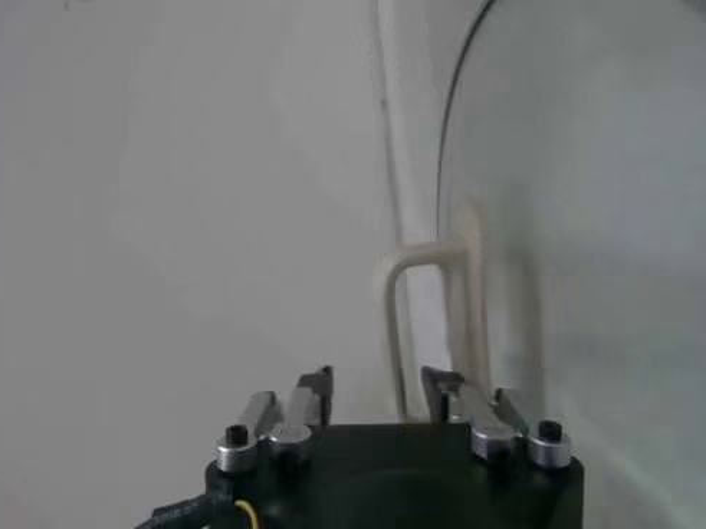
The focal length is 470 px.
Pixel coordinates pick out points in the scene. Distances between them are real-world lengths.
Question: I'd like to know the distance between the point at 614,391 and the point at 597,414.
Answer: It comes to 1.8 centimeters.

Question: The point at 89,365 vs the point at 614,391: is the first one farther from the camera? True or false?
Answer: True

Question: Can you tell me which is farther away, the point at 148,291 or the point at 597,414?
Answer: The point at 148,291, by depth.

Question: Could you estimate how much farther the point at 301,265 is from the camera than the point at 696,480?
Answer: Close to 41.5 centimeters.

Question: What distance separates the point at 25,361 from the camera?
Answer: Around 53.3 centimeters.

